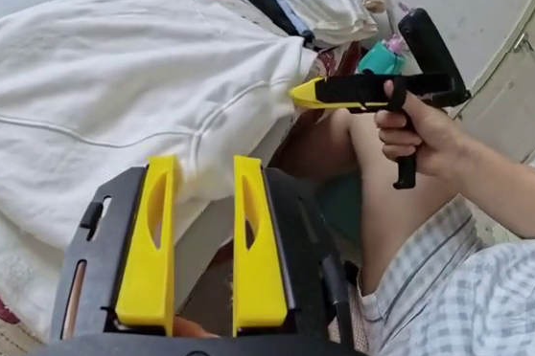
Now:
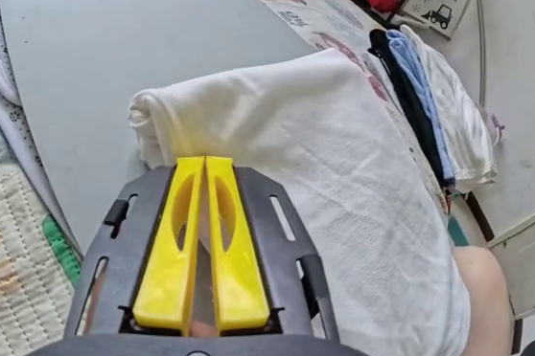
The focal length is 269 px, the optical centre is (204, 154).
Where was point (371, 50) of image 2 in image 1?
out of view
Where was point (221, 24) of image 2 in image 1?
out of view
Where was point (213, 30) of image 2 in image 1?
out of view
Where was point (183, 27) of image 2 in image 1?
out of view
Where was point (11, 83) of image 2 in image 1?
out of view
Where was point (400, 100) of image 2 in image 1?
out of view
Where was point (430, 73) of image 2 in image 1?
out of view
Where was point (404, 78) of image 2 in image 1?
out of view
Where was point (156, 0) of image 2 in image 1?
out of view
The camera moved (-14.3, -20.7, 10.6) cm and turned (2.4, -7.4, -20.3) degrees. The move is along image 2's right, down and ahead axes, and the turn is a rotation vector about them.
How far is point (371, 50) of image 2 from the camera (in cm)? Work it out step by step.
Same point in image 1: out of view, so can't triangulate
Depth by eye ≈ 62.3 cm
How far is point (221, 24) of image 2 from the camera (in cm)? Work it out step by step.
Same point in image 1: out of view, so can't triangulate
Depth by eye ≈ 39.9 cm
